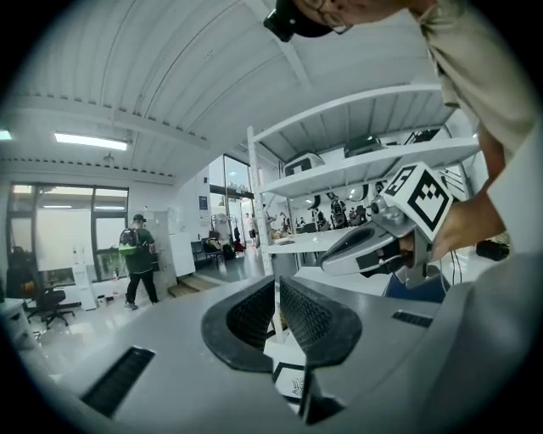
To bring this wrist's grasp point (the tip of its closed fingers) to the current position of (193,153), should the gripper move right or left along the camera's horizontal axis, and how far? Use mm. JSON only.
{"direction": "left", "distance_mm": 1759}

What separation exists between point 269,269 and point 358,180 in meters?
1.116

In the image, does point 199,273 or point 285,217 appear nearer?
point 199,273

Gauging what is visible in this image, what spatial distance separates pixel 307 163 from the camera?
3.010 feet

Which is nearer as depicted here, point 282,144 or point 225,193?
point 282,144

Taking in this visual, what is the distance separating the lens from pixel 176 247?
266.0 cm

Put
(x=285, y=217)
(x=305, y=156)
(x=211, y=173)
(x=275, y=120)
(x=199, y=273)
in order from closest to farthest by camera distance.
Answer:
(x=305, y=156)
(x=275, y=120)
(x=199, y=273)
(x=211, y=173)
(x=285, y=217)

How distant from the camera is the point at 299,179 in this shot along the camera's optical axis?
76.4 centimetres

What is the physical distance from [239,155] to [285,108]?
5.146 metres

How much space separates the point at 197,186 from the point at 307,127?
4.159m

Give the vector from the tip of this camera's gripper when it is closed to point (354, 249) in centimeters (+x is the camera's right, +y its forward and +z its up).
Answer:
(10.7, 5.1, 0.3)

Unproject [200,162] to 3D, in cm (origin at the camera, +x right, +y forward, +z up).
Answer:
(-167.6, 262.7, 121.4)

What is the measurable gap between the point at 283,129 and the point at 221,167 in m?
5.288

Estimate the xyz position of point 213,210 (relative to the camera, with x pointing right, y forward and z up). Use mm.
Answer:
(-2248, 4583, 146)

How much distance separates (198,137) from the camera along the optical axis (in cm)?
198.1

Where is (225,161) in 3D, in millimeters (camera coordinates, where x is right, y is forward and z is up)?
(-2259, 5621, 2521)

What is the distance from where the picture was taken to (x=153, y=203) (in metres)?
2.725

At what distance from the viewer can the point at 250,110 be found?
5.460 ft

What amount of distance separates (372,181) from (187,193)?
14.743 ft

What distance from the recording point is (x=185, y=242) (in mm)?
2895

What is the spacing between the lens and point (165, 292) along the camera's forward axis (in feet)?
6.996

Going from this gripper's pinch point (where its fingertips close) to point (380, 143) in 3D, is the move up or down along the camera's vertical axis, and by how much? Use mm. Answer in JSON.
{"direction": "up", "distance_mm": 581}

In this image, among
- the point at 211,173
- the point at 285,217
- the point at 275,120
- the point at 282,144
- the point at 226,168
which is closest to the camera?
the point at 282,144

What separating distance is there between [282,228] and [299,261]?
18.691ft

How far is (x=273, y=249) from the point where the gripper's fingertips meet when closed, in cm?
76.0

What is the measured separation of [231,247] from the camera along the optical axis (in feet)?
14.444

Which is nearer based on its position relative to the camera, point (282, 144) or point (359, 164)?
point (359, 164)
